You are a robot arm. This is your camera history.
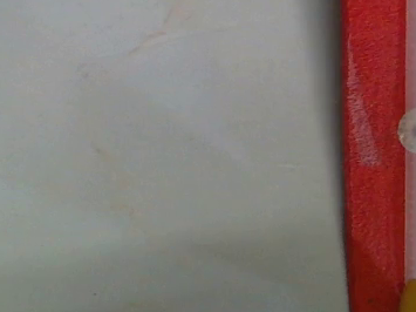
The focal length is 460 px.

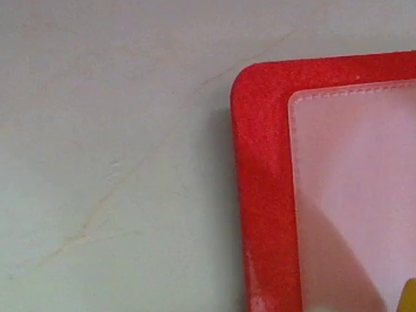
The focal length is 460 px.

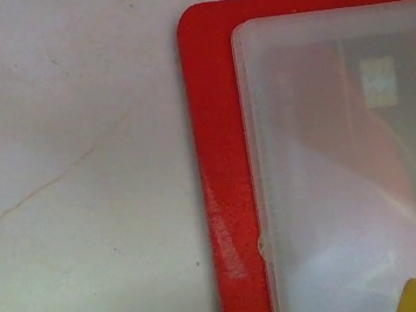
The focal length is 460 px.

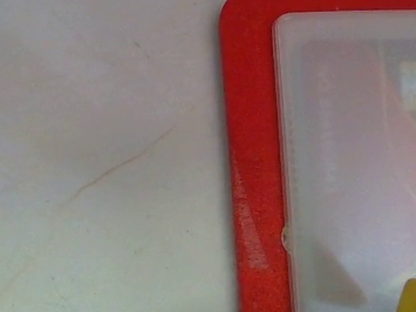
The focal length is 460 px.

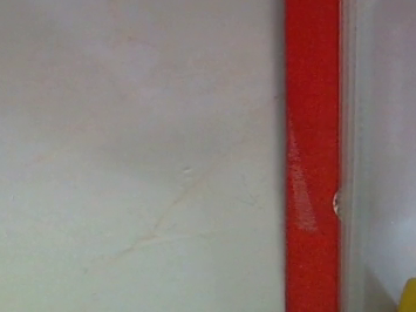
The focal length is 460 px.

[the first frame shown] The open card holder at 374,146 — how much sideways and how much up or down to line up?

Right: 4.1 cm, up: 3.1 cm

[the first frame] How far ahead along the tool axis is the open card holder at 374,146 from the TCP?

1.1 cm

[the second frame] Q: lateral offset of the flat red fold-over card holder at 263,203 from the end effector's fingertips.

Right: 1.9 cm

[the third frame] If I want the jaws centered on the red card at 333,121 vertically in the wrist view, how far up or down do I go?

Up: 2.9 cm

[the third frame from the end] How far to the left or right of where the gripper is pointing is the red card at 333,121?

Right: 3.9 cm

